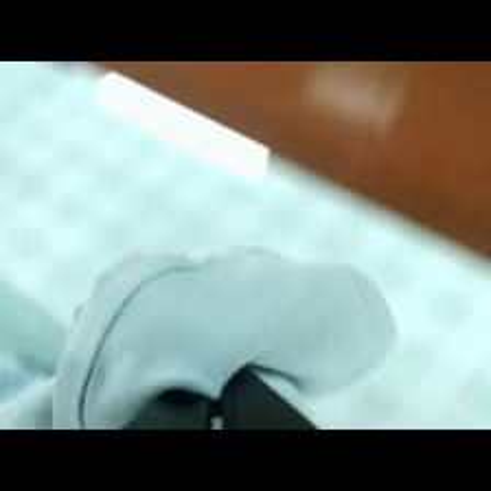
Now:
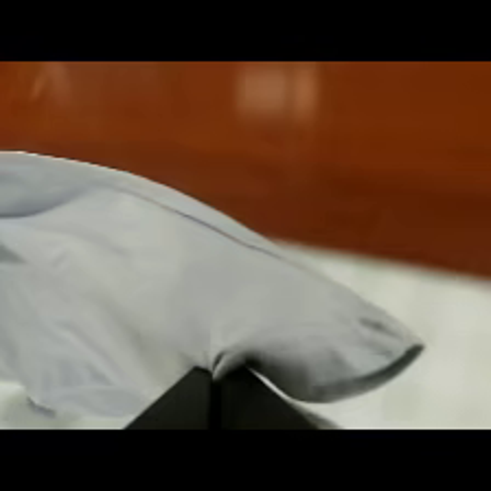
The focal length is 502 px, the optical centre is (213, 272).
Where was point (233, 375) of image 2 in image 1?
on the gripper
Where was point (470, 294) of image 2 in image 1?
out of view
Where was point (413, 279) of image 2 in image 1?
out of view
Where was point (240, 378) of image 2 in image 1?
on the gripper
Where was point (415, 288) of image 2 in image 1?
out of view
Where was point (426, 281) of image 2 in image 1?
out of view
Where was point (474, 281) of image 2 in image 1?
out of view
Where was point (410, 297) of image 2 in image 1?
out of view
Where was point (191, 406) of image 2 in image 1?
on the gripper
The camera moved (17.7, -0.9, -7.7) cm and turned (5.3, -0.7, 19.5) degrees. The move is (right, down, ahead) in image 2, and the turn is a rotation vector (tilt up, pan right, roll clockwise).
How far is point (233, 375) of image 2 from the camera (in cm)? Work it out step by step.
Match in image 1: it moves with the camera, so can't triangulate
Estimated depth ≈ 17.3 cm
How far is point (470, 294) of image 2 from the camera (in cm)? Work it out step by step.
Match in image 1: out of view, so can't triangulate
Estimated depth ≈ 61.1 cm
